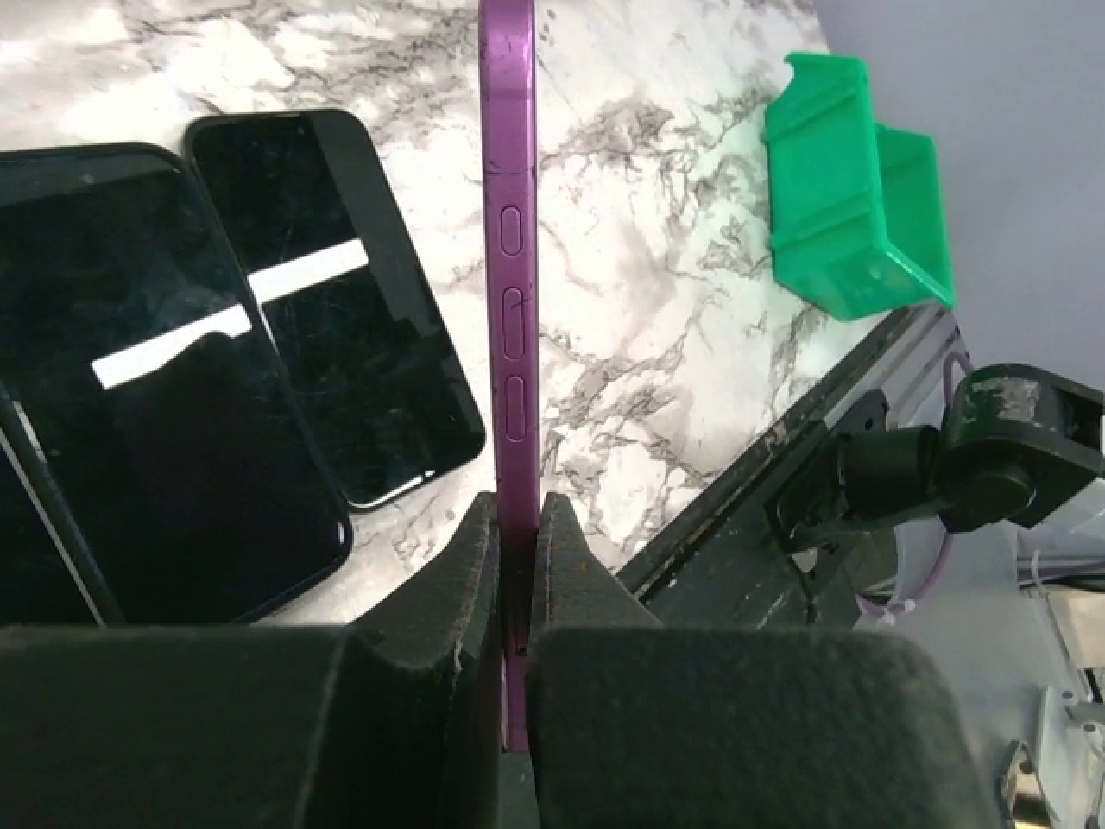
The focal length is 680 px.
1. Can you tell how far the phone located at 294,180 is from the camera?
Looks like 9.6 in.
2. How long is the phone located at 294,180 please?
Roughly 5.7 in at its longest.
